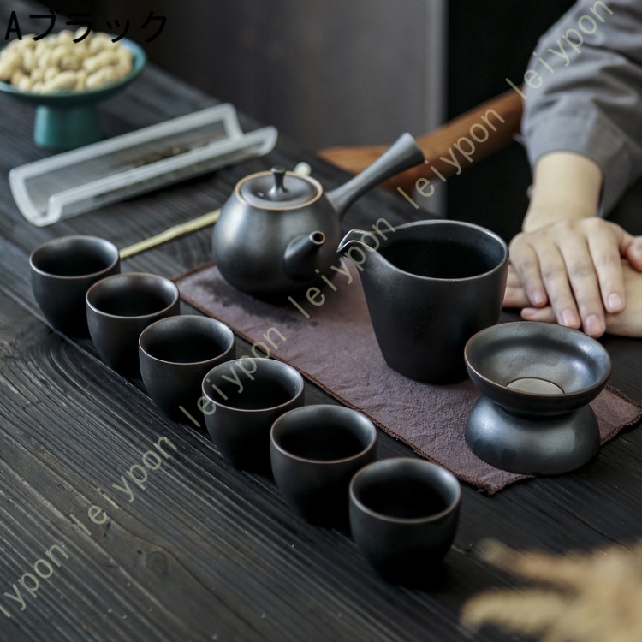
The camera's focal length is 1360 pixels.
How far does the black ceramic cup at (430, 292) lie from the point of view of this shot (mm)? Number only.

766

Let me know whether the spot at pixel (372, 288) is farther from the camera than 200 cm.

nope

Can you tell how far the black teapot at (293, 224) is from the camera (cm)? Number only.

85.7

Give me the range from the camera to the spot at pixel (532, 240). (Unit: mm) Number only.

903

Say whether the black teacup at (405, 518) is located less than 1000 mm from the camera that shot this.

yep

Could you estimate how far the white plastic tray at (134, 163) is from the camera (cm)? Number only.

104.2

